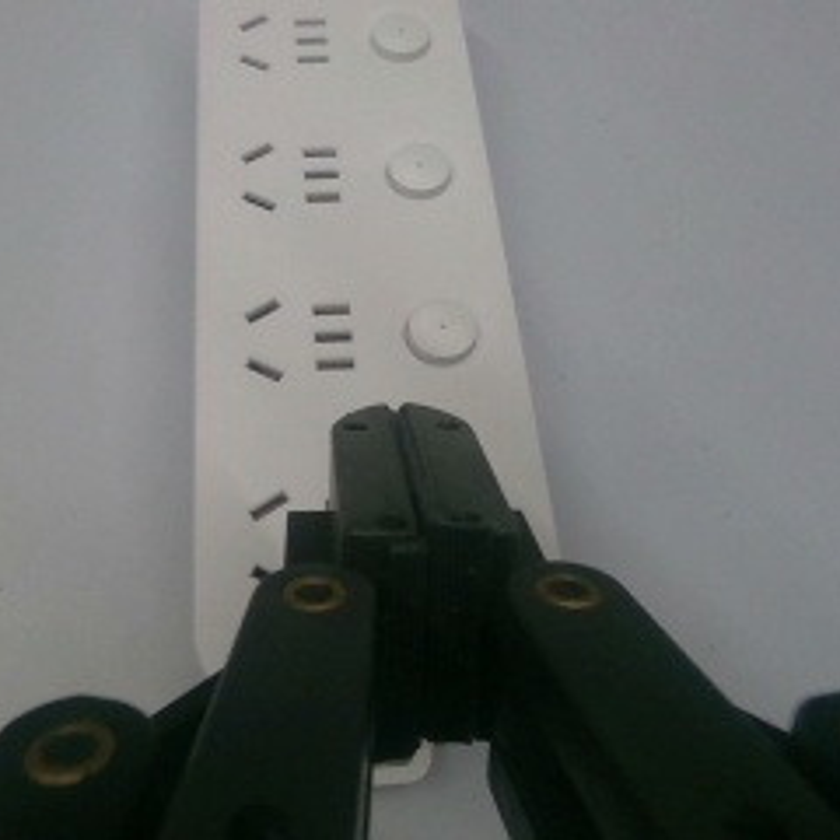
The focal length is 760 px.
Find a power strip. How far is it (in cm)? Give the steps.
Position in the image: (355, 281)
Edges: (197, 334), (516, 334)
Span in the image = 516 - 197 = 319 px
Real span: about 6.5 cm
Distance = focal length * real span / span in the image = 760 * 6.5 / 319 = 15.5 cm
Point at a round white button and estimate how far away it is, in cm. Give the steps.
Position in the image: (442, 330)
Edges: (407, 332), (477, 332)
Span in the image = 477 - 407 = 70 px
Real span: about 1.4 cm
Distance = focal length * real span / span in the image = 760 * 1.4 / 70 = 15.2 cm
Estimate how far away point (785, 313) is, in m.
0.196
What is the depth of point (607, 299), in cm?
19.6
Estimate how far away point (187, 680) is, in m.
0.158
